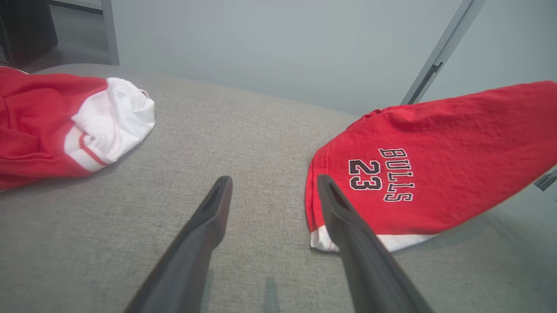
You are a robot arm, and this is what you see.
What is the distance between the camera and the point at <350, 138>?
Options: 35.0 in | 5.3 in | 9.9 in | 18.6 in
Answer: 9.9 in
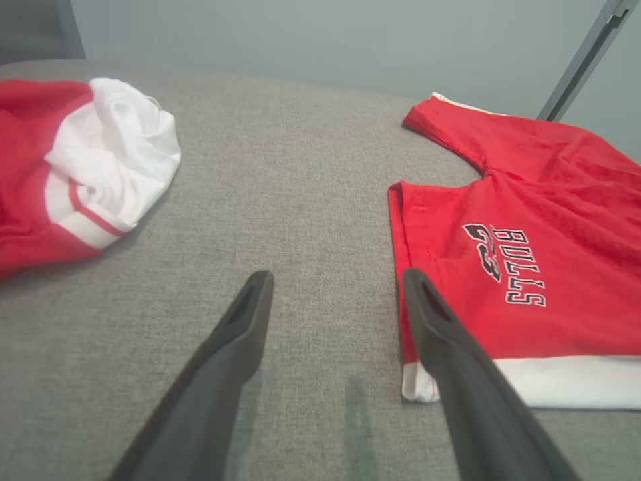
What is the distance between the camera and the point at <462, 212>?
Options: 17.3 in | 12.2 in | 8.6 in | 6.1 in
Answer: 8.6 in
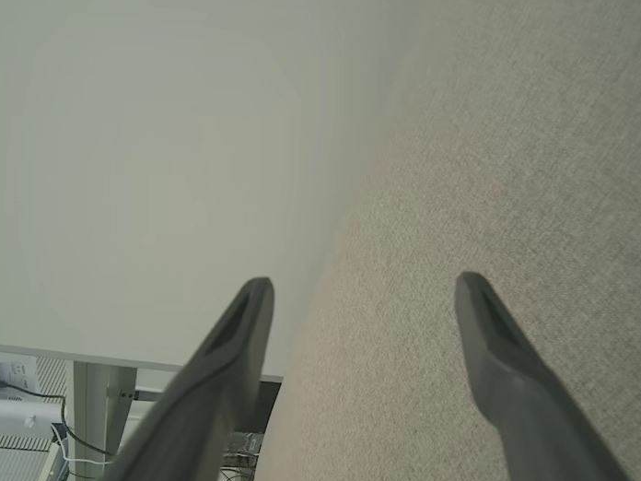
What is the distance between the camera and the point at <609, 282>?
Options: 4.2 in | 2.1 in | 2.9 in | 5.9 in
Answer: 5.9 in
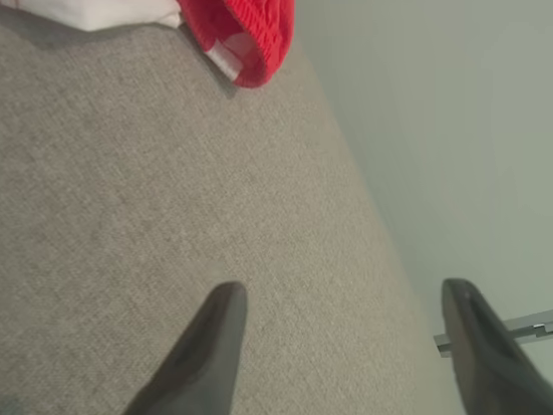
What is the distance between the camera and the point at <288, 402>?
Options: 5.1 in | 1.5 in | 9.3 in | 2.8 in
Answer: 9.3 in
